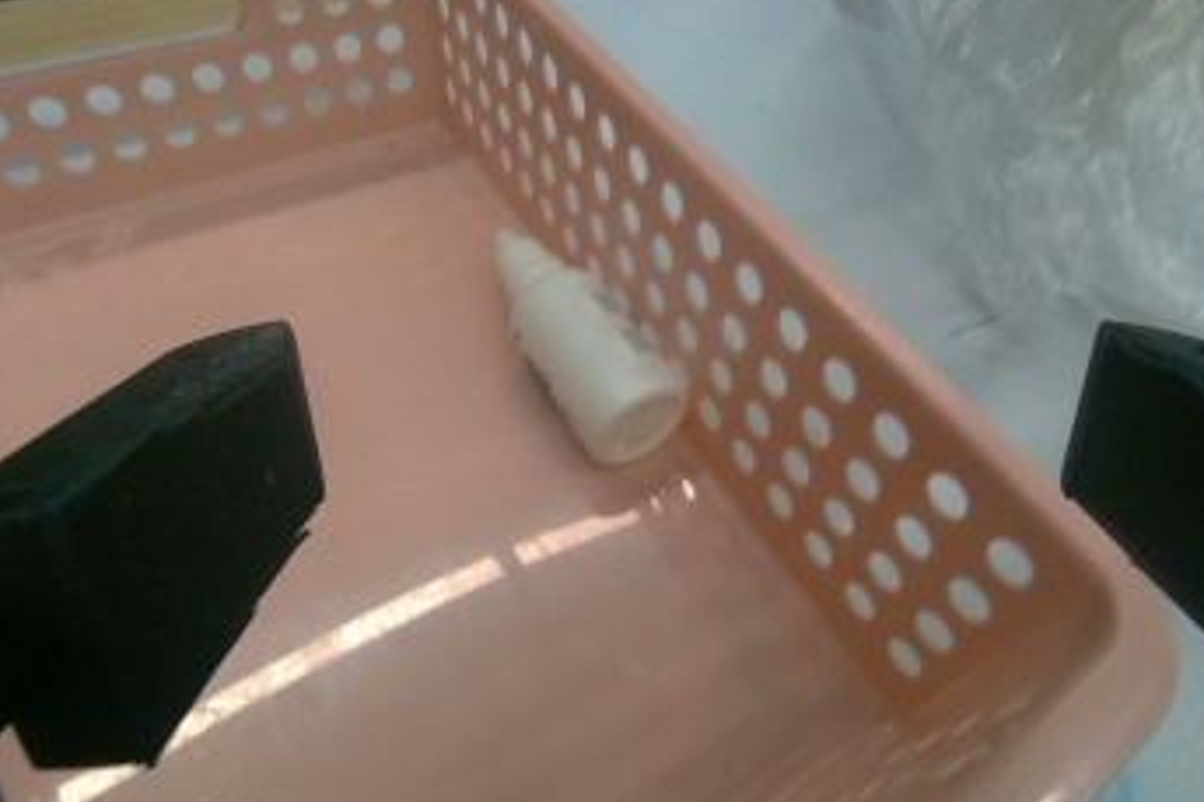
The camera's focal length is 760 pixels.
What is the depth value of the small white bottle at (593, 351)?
19.8 centimeters.

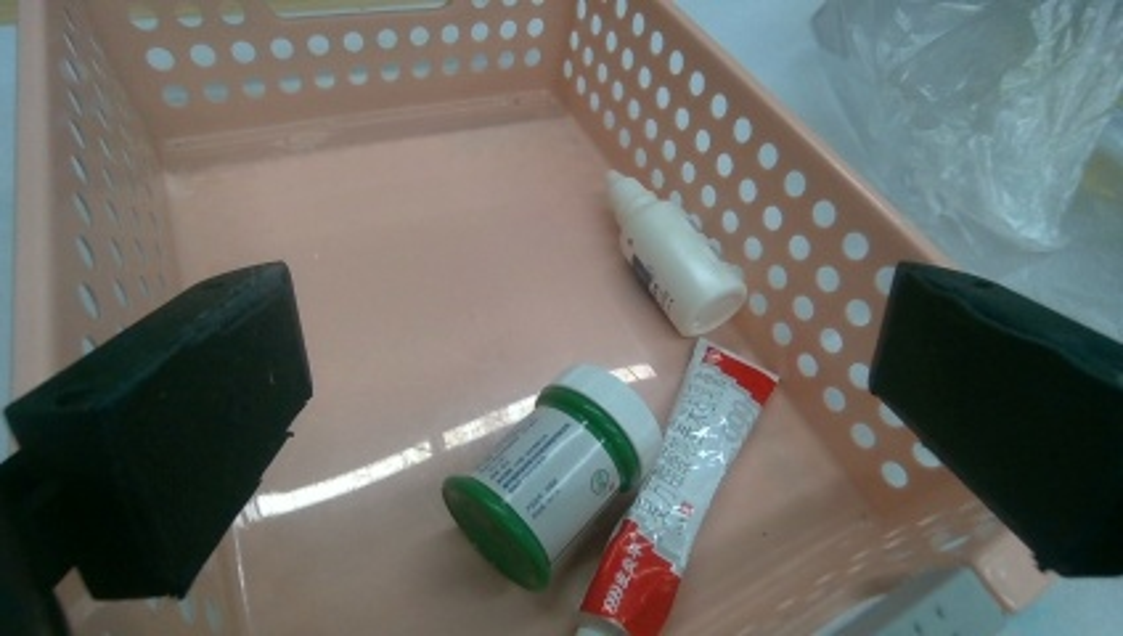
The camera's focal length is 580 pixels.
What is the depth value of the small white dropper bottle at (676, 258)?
22.1 centimeters.

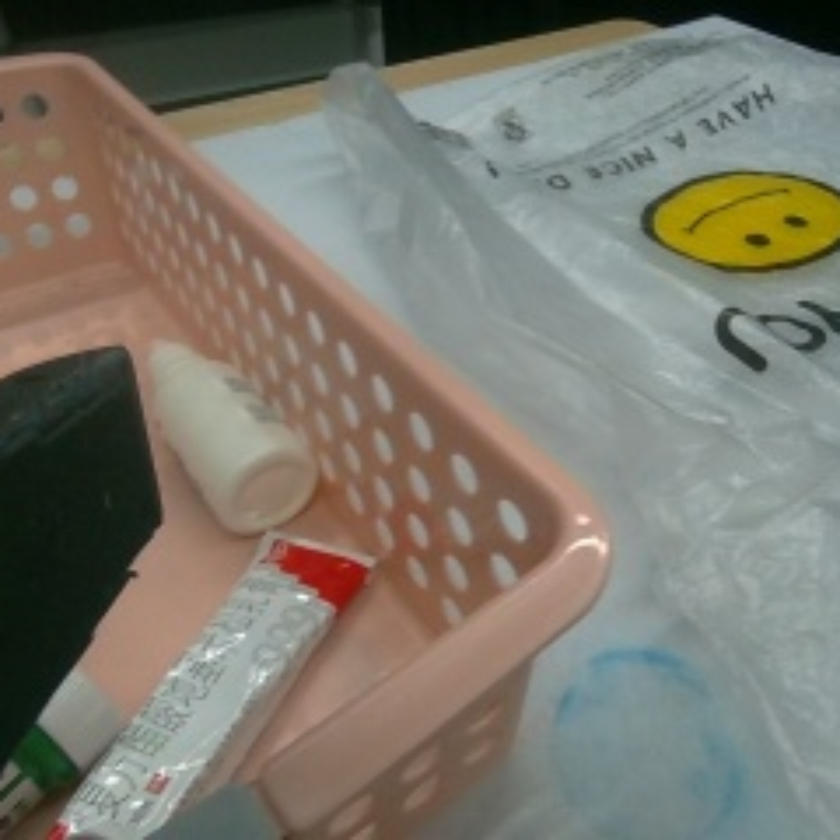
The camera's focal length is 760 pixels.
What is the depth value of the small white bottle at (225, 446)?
20.8 centimeters.

